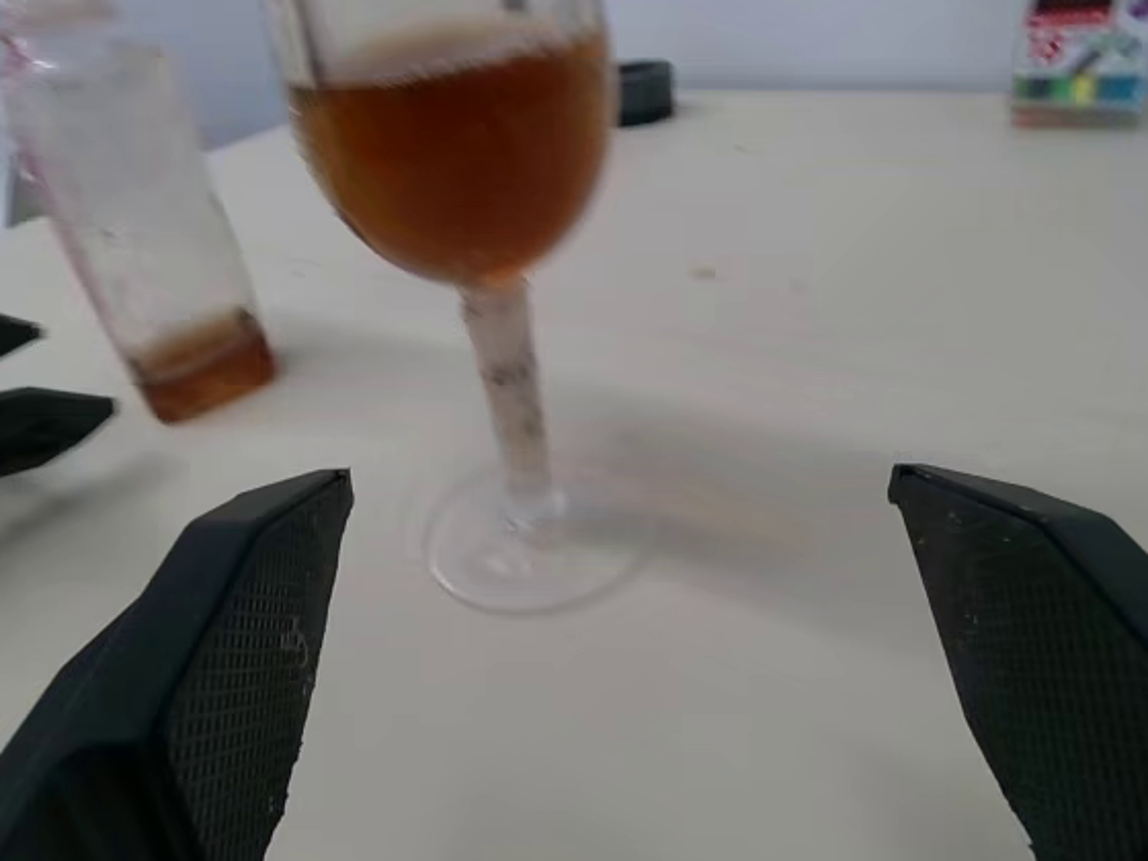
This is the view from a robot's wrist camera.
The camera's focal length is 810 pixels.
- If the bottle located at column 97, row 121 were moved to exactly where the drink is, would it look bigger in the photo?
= yes
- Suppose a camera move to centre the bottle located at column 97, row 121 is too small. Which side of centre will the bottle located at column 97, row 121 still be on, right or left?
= left
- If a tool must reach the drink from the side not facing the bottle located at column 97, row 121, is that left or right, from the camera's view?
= right
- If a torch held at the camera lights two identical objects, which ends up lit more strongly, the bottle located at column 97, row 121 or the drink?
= the drink
